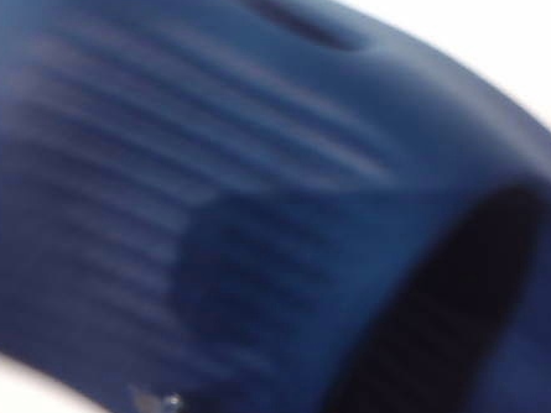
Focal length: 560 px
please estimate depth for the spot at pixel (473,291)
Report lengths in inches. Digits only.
4.7
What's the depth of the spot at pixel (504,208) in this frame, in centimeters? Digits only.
11.6
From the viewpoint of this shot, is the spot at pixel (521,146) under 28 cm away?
Yes
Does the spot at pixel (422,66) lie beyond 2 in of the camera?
Yes
